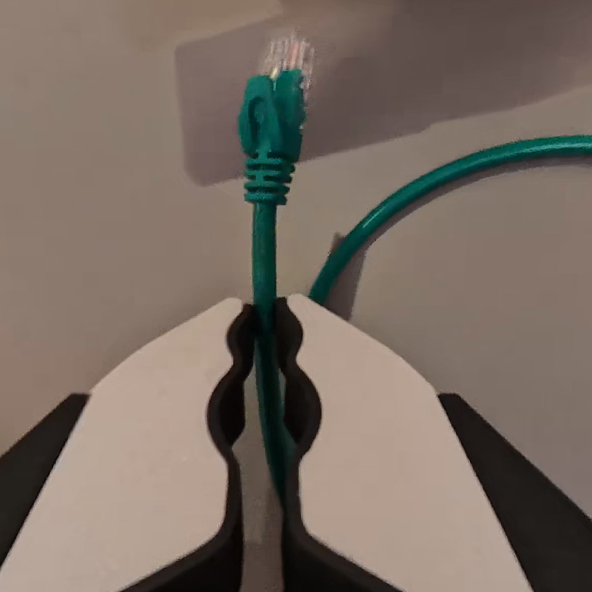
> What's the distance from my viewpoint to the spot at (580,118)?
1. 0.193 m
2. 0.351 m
1
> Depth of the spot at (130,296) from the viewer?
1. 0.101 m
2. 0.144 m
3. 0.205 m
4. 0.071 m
3
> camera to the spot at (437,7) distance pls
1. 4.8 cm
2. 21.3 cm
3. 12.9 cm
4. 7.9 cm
2
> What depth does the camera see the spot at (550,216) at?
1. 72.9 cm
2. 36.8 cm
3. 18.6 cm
3
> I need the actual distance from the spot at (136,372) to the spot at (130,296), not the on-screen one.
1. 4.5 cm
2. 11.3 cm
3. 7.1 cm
2
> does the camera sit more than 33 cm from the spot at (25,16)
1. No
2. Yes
1
